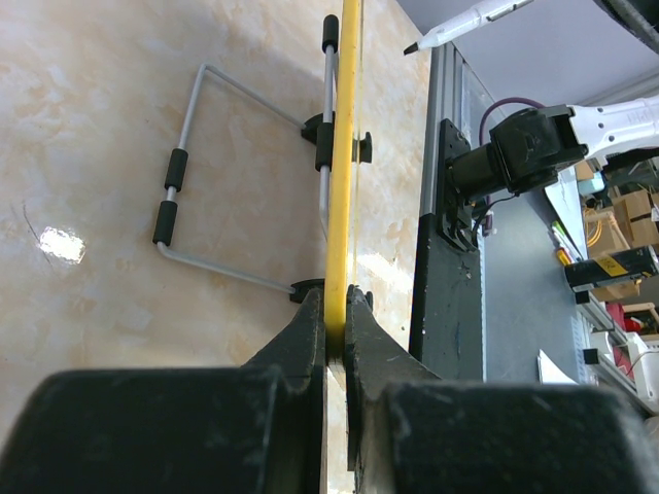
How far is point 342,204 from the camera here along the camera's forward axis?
0.125 meters

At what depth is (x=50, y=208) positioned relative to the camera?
20.3 cm

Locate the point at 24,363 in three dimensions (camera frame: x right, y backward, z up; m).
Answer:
(-0.141, -0.180, -0.053)

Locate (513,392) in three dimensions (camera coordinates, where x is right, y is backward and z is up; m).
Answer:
(0.017, -0.037, -0.014)

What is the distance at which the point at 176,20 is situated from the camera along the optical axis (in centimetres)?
29.0

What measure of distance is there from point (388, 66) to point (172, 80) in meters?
0.319

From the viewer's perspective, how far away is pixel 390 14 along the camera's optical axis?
0.557 m

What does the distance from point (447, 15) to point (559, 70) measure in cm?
24.5

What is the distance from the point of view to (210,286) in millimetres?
256

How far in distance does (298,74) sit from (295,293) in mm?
209

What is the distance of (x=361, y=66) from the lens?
46.0 cm

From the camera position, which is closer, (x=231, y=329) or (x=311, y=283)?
(x=231, y=329)

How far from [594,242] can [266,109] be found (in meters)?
3.291

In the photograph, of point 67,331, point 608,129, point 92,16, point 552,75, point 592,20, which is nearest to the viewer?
point 67,331

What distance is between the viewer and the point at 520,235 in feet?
2.237

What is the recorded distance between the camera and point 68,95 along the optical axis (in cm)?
22.3

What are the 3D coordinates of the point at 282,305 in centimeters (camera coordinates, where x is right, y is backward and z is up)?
(-3.8, -29.2, -4.2)

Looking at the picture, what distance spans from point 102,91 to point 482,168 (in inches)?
16.24

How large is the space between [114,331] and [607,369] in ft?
2.819

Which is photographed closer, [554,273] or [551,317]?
[551,317]

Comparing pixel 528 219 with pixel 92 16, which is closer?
pixel 92 16

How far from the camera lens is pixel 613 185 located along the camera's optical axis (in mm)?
4437

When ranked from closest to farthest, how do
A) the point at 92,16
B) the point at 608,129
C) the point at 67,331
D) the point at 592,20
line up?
the point at 67,331, the point at 92,16, the point at 608,129, the point at 592,20
